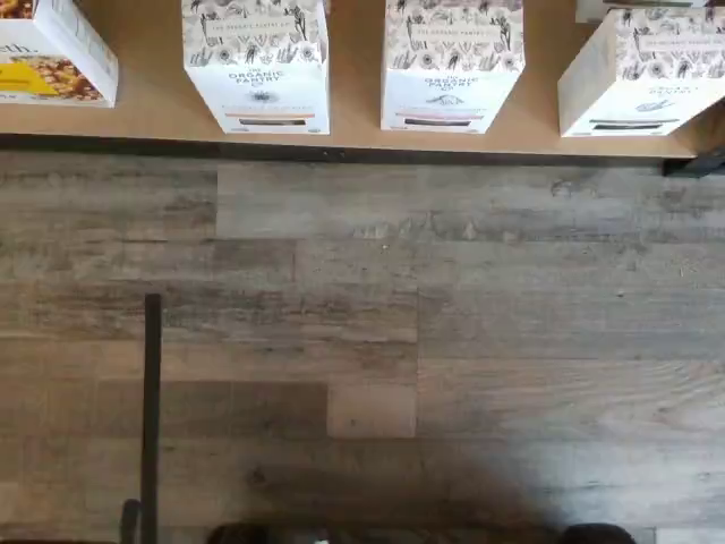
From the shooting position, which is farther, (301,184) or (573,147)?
(301,184)

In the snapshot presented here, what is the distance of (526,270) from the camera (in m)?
0.835

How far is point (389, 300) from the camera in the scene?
828 millimetres

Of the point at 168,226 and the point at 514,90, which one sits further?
the point at 168,226

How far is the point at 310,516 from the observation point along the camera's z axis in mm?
800

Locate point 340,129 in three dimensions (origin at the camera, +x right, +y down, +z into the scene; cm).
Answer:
(-3.6, -17.6, 77.7)

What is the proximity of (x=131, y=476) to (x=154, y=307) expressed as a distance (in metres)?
0.198

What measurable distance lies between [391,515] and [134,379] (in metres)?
0.343

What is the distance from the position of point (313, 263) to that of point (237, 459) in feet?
0.815

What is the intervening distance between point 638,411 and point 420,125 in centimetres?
42.7

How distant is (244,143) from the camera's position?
782mm

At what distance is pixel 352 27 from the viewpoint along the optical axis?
78.9cm

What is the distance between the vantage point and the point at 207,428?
2.655 feet

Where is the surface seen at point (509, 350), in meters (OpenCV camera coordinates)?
(0.166, 0.080, 0.824)

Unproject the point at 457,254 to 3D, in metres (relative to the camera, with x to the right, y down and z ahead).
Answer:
(0.104, -0.037, 0.835)

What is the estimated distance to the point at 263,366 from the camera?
81.8 cm

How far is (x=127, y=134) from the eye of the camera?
77.1 centimetres

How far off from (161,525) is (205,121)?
466mm

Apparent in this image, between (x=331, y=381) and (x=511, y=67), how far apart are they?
0.412 metres

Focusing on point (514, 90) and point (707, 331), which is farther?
point (707, 331)

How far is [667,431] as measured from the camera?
82.0 cm
